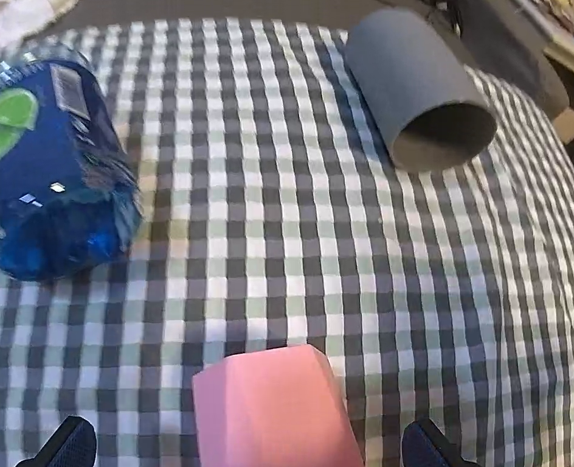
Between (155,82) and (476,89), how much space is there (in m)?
0.199

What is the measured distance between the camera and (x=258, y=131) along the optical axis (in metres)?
0.221

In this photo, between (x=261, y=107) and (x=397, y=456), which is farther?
(x=261, y=107)

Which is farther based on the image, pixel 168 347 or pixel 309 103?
pixel 309 103

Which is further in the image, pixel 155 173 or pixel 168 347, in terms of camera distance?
pixel 155 173

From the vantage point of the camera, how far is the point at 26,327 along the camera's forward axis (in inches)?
5.60

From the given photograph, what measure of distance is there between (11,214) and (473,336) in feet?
0.744

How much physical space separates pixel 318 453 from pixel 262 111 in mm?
195

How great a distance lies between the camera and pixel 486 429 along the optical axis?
6.45 inches

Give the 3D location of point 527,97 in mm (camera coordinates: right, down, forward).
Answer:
(270, -168, 342)

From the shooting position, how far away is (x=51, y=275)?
148mm

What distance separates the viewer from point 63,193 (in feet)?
0.368

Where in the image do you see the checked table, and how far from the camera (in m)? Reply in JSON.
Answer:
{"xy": [262, 238], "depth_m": 0.188}

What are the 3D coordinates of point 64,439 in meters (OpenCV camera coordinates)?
(-0.059, 0.052, 0.074)

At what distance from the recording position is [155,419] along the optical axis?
0.138 metres

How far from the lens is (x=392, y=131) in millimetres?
202

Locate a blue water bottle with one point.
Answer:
(55, 171)

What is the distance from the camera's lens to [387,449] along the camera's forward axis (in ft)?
0.496

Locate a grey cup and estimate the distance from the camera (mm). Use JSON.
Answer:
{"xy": [421, 92], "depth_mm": 184}

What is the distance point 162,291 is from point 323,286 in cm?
7.8
